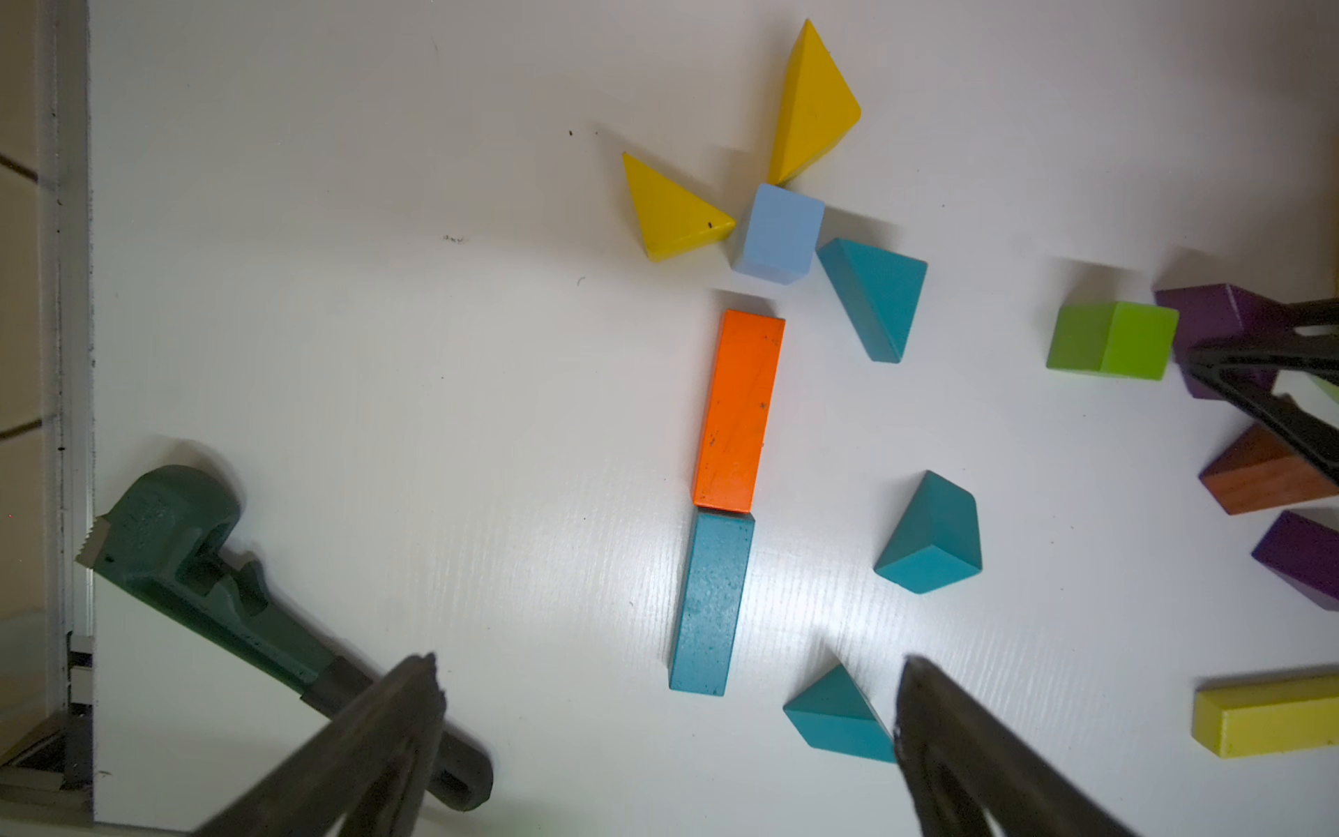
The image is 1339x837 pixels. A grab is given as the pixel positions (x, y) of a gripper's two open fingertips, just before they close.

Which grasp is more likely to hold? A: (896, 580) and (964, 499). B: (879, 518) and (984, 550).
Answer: B

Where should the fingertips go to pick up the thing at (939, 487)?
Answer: [[869, 495], [990, 578]]

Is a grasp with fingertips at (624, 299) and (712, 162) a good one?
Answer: Yes

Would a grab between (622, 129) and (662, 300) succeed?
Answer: Yes

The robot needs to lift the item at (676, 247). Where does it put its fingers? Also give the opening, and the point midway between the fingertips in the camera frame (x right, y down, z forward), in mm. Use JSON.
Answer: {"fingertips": [[639, 282], [690, 178]], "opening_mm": 49, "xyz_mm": [-1, -81, 217]}

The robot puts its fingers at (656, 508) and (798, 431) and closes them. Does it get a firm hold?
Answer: Yes

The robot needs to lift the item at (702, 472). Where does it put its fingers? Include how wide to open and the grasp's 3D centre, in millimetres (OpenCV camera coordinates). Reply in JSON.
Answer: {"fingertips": [[667, 499], [772, 512]], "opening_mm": 54, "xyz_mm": [27, 43, 239]}

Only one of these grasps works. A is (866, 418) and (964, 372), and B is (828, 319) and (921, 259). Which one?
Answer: B

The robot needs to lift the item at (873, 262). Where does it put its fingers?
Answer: [[855, 223], [885, 380]]

